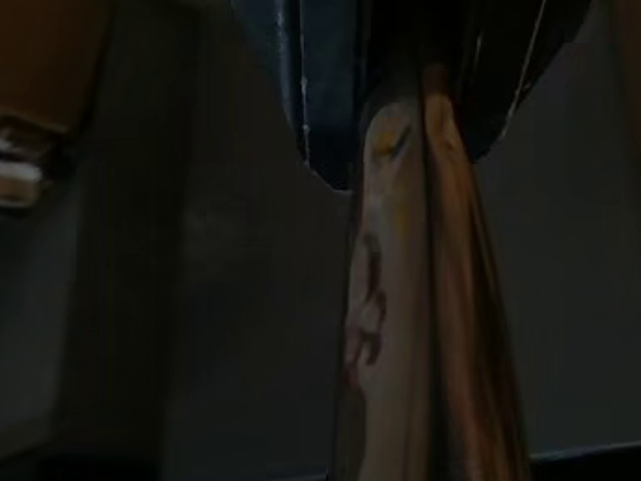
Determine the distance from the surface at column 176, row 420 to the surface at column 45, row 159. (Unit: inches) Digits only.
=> 15.7
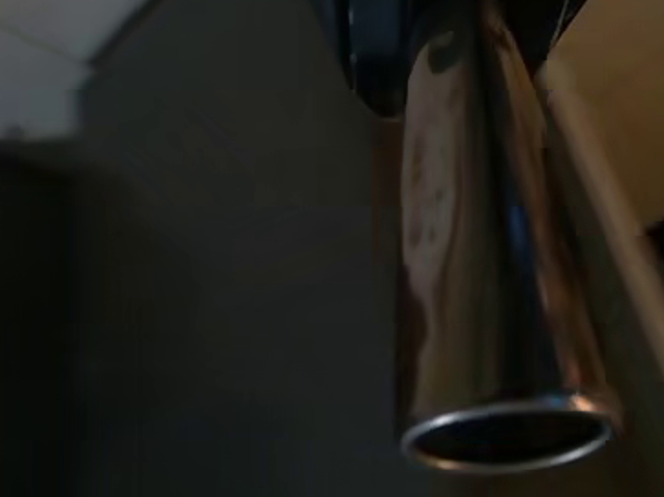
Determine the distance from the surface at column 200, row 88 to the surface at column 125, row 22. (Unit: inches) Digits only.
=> 8.5
